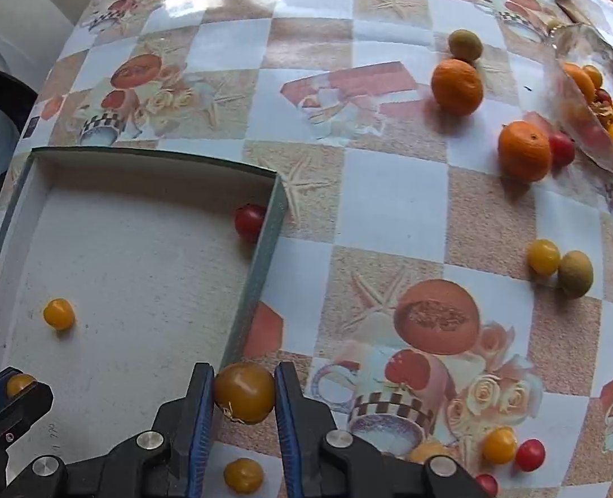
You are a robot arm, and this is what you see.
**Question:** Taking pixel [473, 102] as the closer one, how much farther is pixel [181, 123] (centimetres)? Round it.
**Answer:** Measured from the camera, pixel [181, 123] sits behind pixel [473, 102] by 4 centimetres.

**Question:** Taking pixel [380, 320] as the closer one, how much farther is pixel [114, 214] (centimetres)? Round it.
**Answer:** Measured from the camera, pixel [114, 214] sits behind pixel [380, 320] by 3 centimetres.

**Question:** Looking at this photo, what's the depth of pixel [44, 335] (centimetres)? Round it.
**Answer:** Pixel [44, 335] lies at roughly 20 centimetres from the camera.

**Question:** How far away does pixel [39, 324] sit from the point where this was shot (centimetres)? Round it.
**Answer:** Pixel [39, 324] is at a depth of 20 centimetres.

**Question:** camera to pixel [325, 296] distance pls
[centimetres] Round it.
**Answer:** The depth of pixel [325, 296] is 19 centimetres.

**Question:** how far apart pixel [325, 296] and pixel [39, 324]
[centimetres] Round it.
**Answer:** Between pixel [325, 296] and pixel [39, 324], the distance is 21 centimetres.

